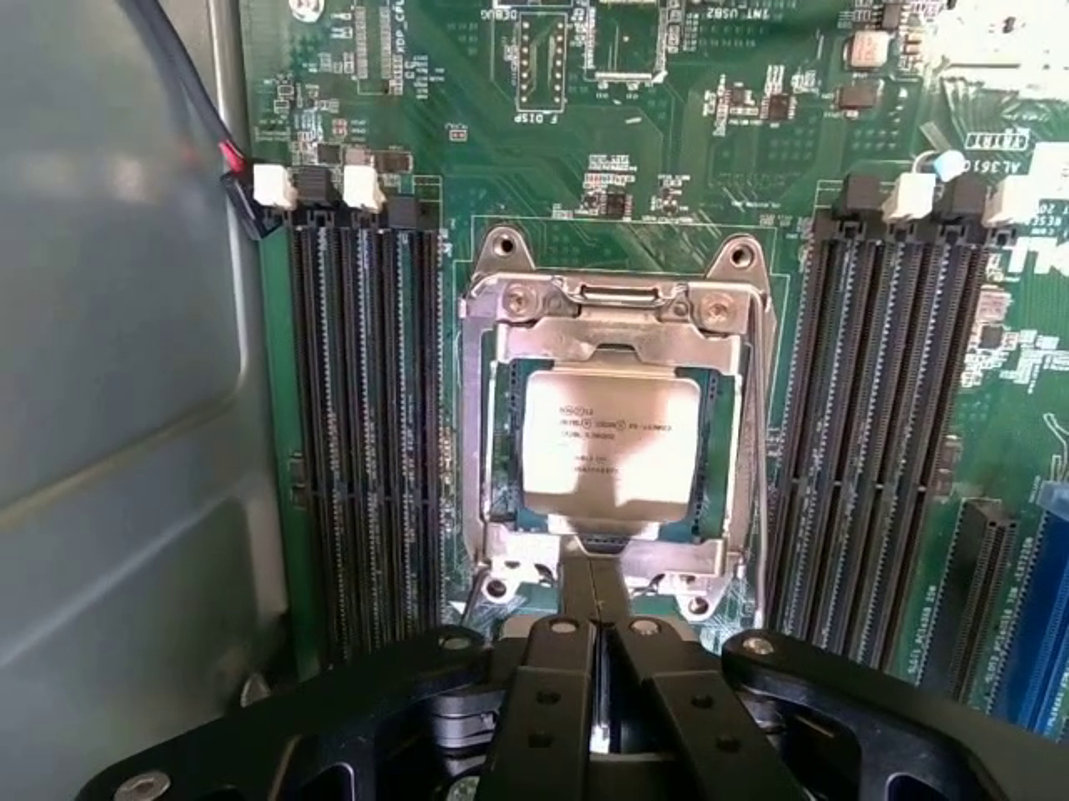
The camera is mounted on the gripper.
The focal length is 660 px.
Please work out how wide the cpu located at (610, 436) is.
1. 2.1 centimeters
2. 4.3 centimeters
2.

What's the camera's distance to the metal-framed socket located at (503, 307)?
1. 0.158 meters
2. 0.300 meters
1.

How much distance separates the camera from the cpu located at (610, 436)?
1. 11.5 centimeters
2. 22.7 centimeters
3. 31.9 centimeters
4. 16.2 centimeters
4.

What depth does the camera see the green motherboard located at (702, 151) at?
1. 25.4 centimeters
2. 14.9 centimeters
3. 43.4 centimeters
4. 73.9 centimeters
2.

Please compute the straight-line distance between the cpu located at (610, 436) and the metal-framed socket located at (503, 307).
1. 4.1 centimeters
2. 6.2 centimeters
1.

